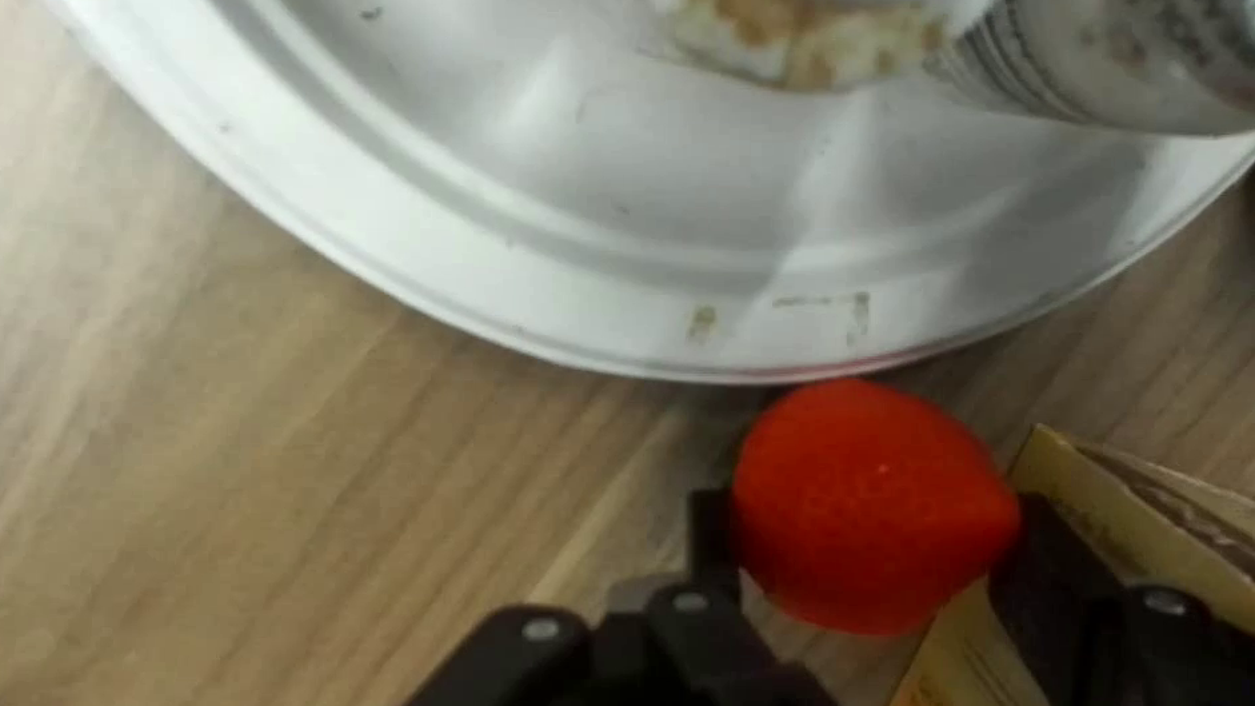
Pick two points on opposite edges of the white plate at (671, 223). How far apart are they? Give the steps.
Actual size: about 15.2 cm
Opposite edges: (57, 5), (1078, 292)
Size in the image = sqrt((1078 - 57)^2 + (292 - 5)^2) = 1061 px
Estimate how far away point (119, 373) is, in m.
0.160
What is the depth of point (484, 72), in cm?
15.2
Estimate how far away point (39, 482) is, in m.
0.164
